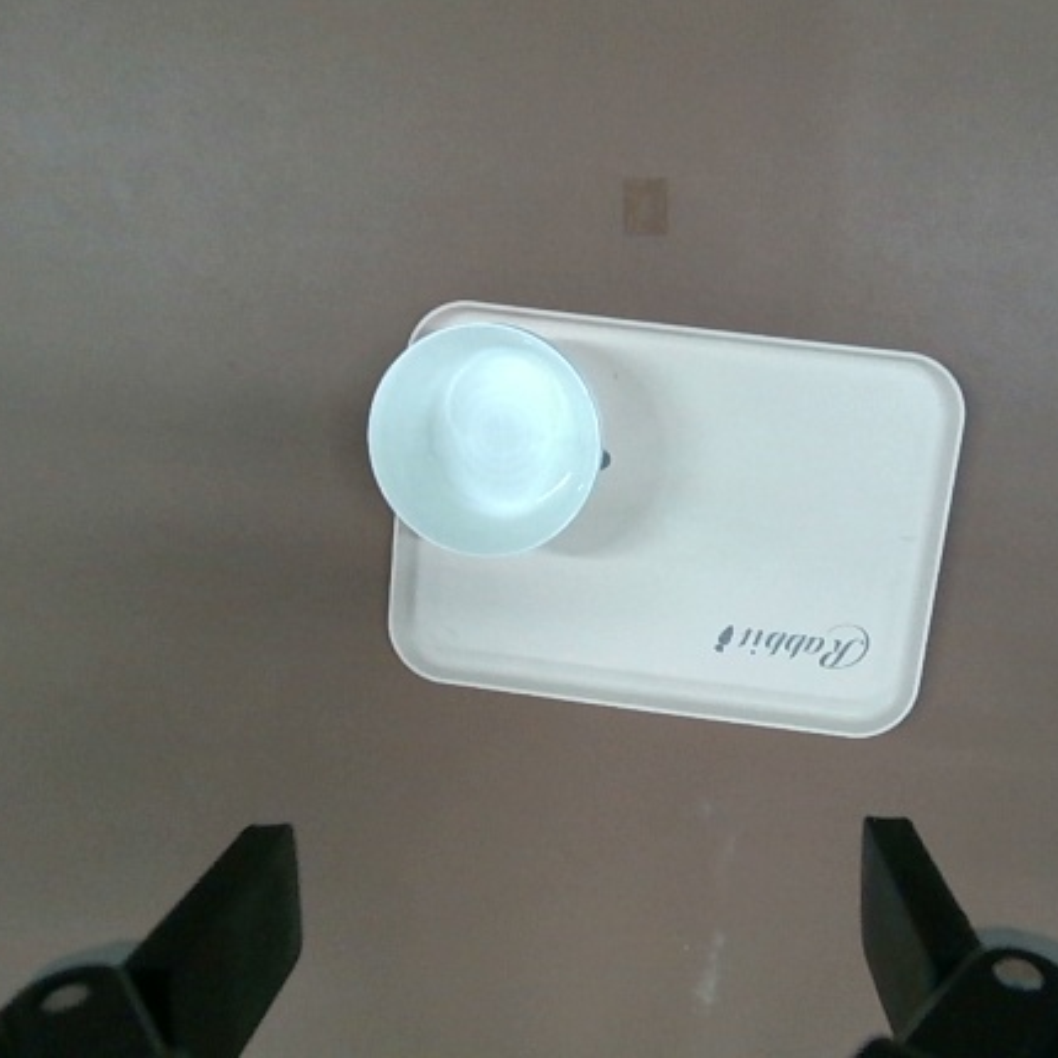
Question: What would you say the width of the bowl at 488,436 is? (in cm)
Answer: ~11.8 cm.

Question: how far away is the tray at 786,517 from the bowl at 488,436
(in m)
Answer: ~0.172 m.

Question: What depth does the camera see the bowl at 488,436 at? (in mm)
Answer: ~525 mm.

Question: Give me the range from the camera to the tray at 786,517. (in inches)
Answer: ~21.1 in.

